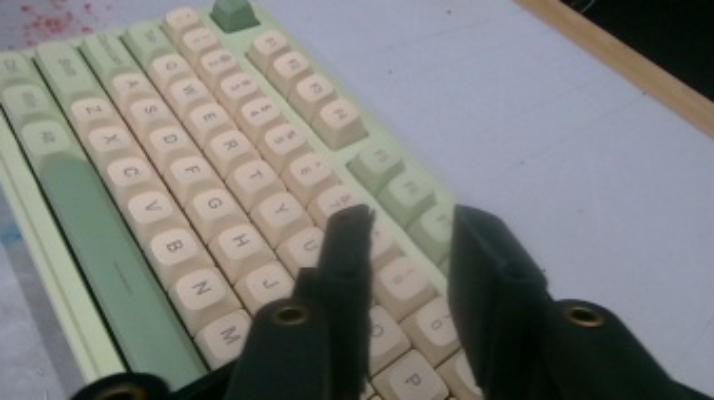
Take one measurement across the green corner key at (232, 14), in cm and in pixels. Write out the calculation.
Actual size ≈ 1.9 cm
Opposite edges: (217, 23), (250, 4)
Size in the image = √((250 - 217)² + (23 - 4)²) = 38 px
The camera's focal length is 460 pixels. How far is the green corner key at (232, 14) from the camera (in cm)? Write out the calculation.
Distance from the camera = focal length · actual size / size in the image = 460 · 1.9 / 38 = 23.0 cm
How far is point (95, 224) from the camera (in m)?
0.152
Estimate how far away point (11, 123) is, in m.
0.177
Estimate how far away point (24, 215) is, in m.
0.158
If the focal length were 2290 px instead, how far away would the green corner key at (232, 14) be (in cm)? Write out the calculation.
Distance from the camera = focal length · actual size / size in the image = 2290 · 1.9 / 38 = 114.5 cm
